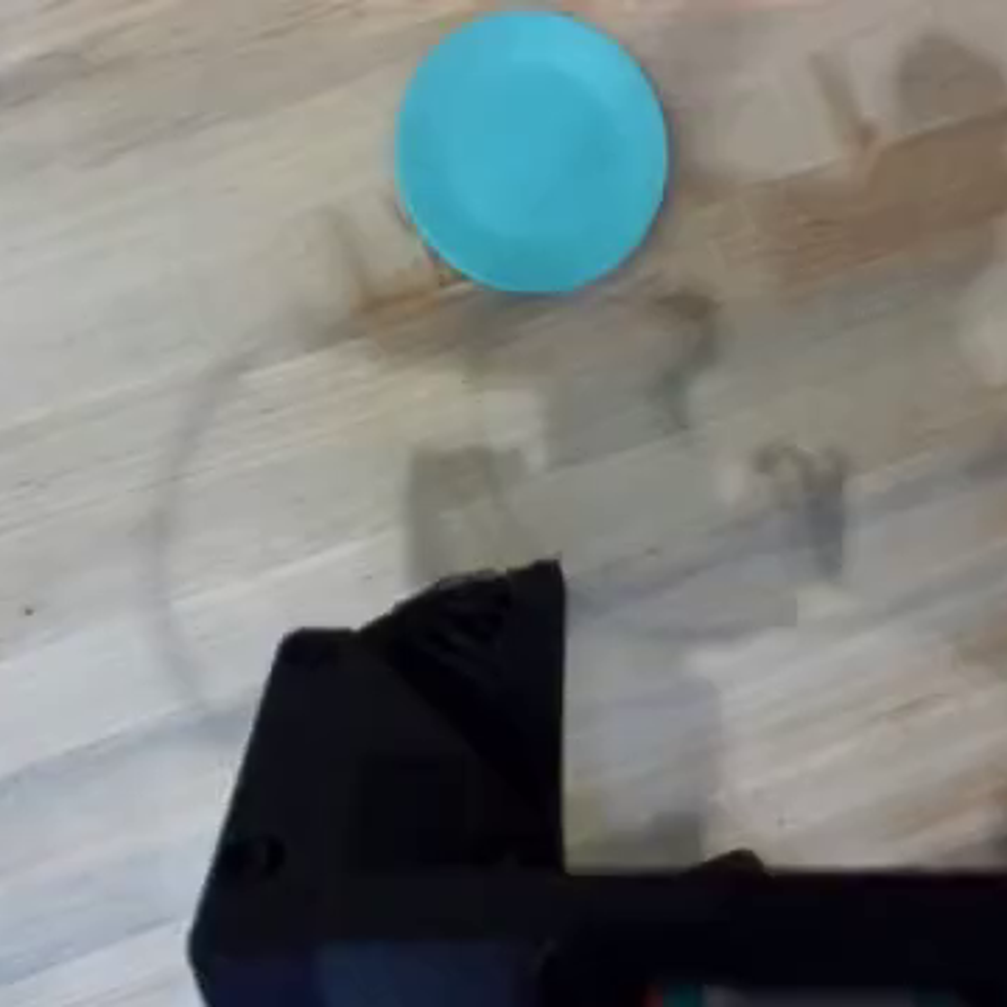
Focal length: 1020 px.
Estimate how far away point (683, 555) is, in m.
0.463
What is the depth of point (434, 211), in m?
0.430
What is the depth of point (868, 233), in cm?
45.4
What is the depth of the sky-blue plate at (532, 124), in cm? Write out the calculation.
Actual size ≈ 11.3 cm
Edges: (398, 153), (667, 153)
Size in the image = 667 − 398 = 269 px
Depth = focal length × actual size / size in the image = 1020 × 11.3 / 269 = 42.8 cm
